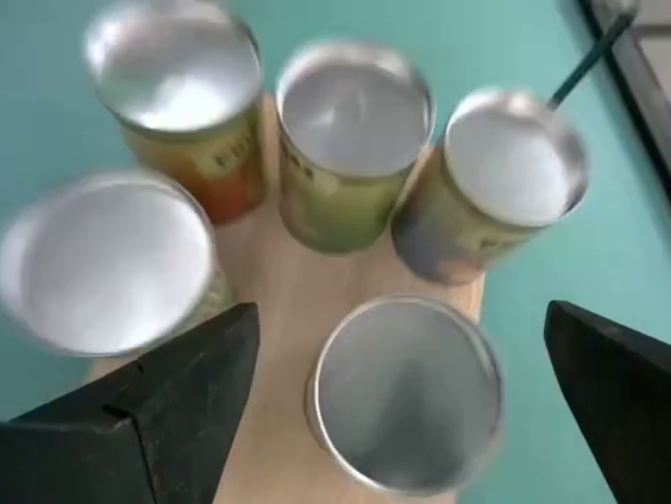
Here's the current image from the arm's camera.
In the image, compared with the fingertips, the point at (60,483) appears lower.
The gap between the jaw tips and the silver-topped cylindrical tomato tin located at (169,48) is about 0.15 m.
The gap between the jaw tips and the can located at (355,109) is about 0.11 m.
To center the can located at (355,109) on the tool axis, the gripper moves 0.02 m left and 0.04 m up.
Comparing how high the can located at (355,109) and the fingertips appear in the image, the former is higher.
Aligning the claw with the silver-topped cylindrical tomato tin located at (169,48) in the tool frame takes 0.09 m left and 0.07 m up.
